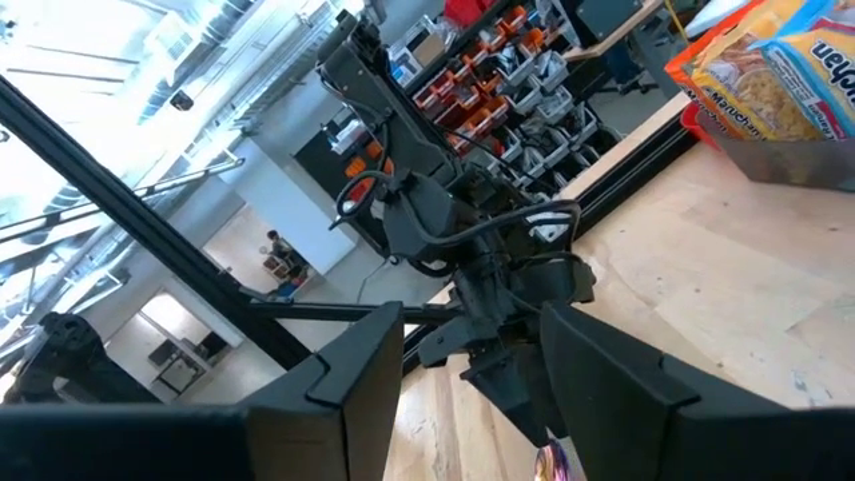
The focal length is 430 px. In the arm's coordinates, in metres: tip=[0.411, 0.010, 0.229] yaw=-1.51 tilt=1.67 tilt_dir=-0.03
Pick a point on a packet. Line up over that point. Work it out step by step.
Packet: pixel (735, 78)
Spot straight below the gripper: below the image
Offset right in the image ≈ 0.257 m
Offset up in the image ≈ 0.293 m
Image right, in the arm's axes = (cos(yaw), sin(yaw)) = (cos(-1.51), sin(-1.51)) = (0.061, -0.998)
Image up, in the arm's axes = (-sin(yaw), cos(yaw)) = (0.998, 0.061)
Move = offset right · image right + offset up · image up = 0.257 · (0.061, -0.998) + 0.293 · (0.998, 0.061) = (0.308, -0.239) m
New position = tip + move = (0.411, 0.010) + (0.308, -0.239) = (0.719, -0.229) m
Distance to move = √(0.308² + (-0.239)²) = 0.390 m
Lined up before the move (within 0.02 m)? 0.390 ≥ 0.02, so no
